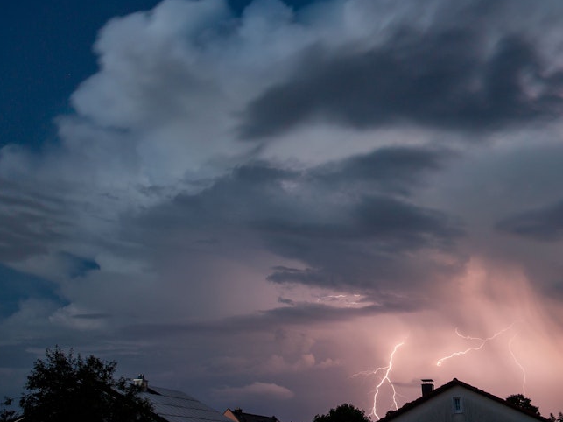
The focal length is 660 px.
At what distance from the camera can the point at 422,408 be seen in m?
36.0

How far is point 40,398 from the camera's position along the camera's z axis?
51.7 ft

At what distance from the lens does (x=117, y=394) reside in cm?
1595

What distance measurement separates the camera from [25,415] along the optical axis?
15.8m

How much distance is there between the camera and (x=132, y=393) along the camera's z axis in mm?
16194

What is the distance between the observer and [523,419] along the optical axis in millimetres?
34890
